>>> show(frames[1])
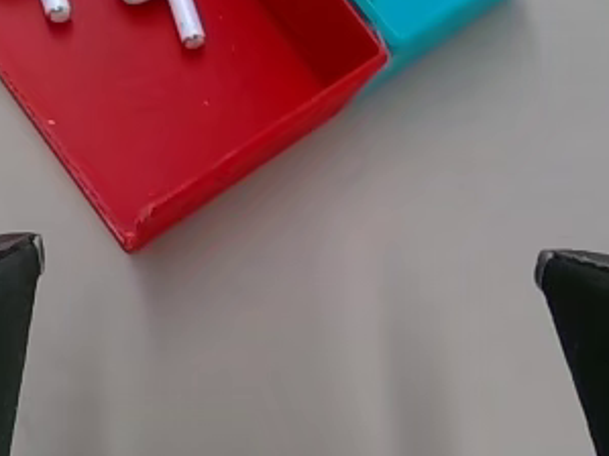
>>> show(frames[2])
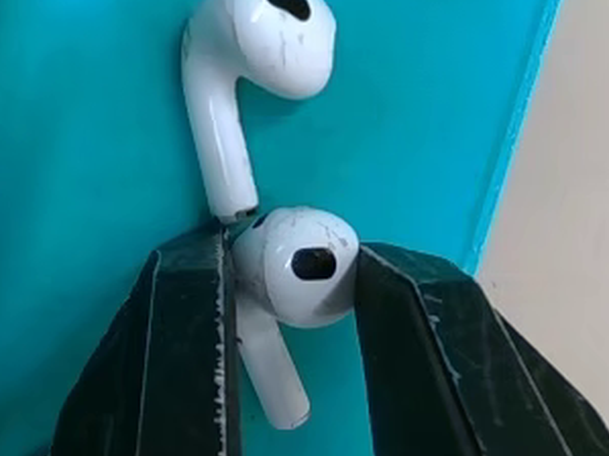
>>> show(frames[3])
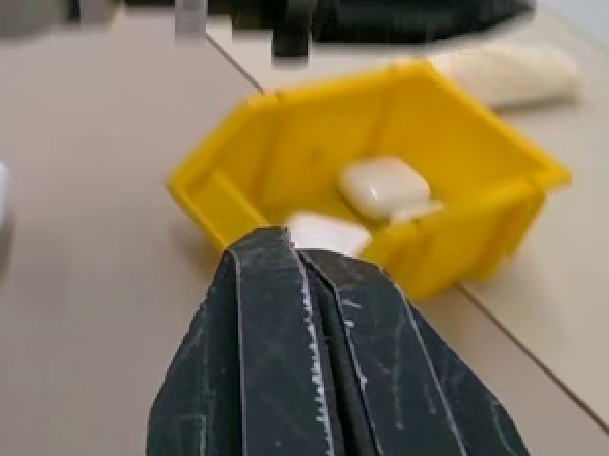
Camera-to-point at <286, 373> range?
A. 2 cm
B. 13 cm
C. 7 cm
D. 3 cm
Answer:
C
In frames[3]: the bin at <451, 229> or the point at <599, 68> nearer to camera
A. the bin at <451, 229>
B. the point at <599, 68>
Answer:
A
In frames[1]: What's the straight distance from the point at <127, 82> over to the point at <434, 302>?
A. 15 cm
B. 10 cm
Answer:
B
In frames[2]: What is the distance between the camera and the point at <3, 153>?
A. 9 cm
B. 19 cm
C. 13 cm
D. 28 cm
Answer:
A
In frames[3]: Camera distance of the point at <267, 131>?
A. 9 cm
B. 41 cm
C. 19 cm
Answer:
B
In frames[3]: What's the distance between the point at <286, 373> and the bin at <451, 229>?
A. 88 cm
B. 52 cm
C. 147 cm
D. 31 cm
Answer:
D
